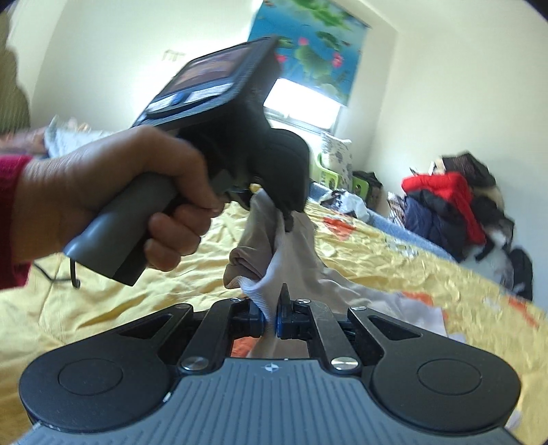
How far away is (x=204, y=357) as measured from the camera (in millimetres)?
58

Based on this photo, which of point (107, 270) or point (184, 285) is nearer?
point (107, 270)

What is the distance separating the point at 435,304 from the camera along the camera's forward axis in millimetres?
375

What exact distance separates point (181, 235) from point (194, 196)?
1.00 inches

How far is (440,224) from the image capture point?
1278 mm

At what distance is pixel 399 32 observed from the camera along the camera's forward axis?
2.222 meters

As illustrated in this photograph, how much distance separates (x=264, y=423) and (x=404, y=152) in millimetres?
2810

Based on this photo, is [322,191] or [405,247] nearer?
[405,247]

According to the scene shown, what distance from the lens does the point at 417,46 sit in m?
2.034

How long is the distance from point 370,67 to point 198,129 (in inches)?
120.49

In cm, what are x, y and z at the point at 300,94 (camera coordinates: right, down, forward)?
(29.0, -130.5, 222.3)

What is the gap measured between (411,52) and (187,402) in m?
3.416

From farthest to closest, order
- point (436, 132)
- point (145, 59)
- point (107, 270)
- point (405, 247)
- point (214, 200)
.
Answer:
1. point (436, 132)
2. point (145, 59)
3. point (405, 247)
4. point (214, 200)
5. point (107, 270)

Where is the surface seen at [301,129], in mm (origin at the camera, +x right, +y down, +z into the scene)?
(302, -969, 2351)

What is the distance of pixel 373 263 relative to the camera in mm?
488

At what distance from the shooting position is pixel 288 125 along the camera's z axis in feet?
7.510

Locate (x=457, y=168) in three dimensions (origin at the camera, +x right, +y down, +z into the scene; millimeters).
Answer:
(1273, -413, 1362)

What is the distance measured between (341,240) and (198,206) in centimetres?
45.8

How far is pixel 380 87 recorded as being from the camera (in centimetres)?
249.6

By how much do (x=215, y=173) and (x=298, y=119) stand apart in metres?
2.418

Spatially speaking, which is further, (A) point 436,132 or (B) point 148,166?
(A) point 436,132

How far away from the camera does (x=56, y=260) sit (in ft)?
0.740

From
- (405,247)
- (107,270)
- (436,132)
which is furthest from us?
(436,132)
